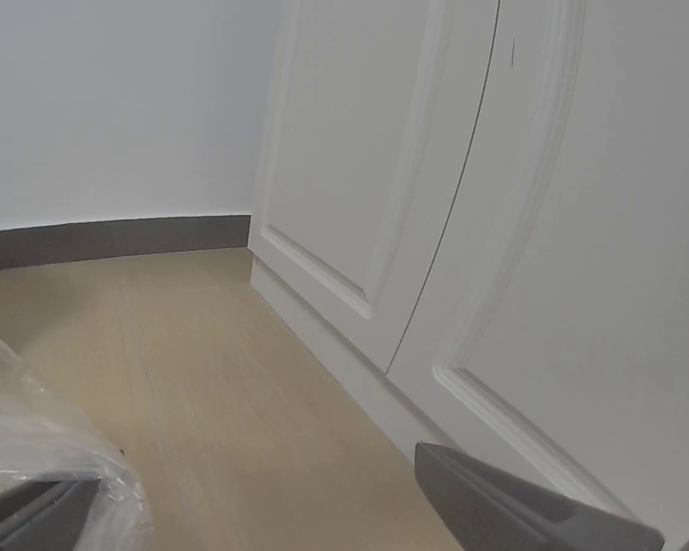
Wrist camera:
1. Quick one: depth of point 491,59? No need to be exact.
It's 24 centimeters away.
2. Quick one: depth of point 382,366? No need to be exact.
It's 38 centimeters away.
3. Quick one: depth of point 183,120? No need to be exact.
It's 60 centimeters away.
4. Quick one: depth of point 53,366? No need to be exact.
It's 31 centimeters away.
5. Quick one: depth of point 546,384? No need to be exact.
It's 24 centimeters away.
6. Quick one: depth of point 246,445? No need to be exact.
It's 32 centimeters away.
